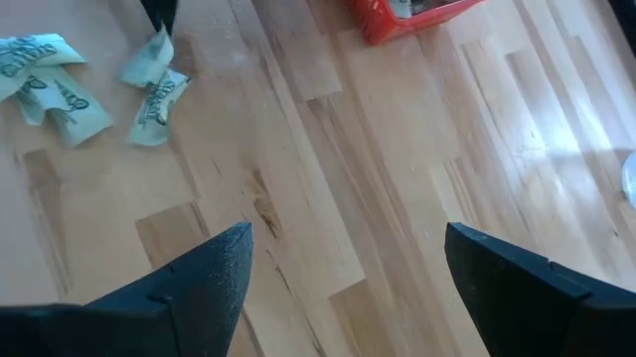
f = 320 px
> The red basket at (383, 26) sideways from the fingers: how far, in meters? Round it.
0.03 meters to the right
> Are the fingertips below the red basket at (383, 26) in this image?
yes
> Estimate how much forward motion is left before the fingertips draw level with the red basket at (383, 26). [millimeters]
169 millimeters
